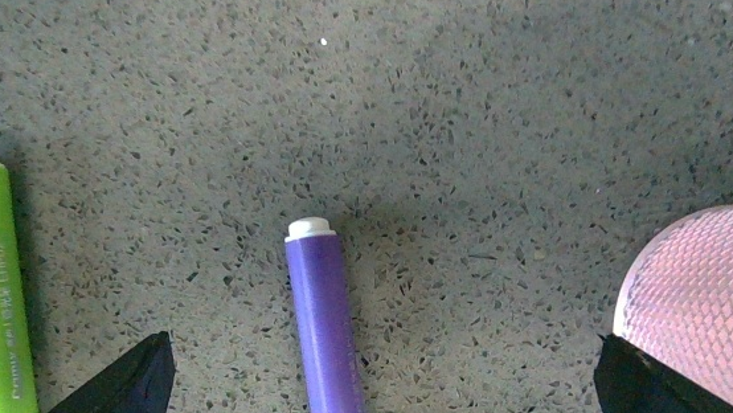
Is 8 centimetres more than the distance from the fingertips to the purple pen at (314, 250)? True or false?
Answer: True.
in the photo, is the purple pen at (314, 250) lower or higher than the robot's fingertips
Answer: Higher.
